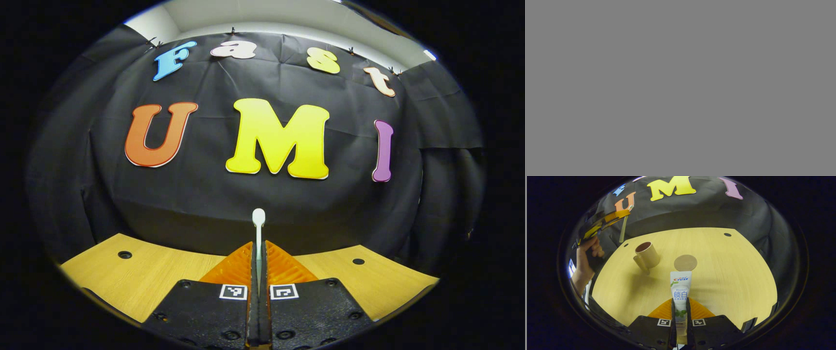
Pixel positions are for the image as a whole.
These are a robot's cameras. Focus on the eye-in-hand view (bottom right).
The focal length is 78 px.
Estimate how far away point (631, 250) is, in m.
0.465
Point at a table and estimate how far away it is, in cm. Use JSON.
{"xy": [732, 273], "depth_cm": 25.1}
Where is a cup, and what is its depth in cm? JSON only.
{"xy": [647, 255], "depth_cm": 27.9}
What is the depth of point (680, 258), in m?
0.342
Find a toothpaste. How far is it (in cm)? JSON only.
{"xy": [680, 285], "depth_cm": 15.1}
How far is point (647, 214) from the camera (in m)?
0.462
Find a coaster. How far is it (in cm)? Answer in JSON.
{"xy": [685, 262], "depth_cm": 32.1}
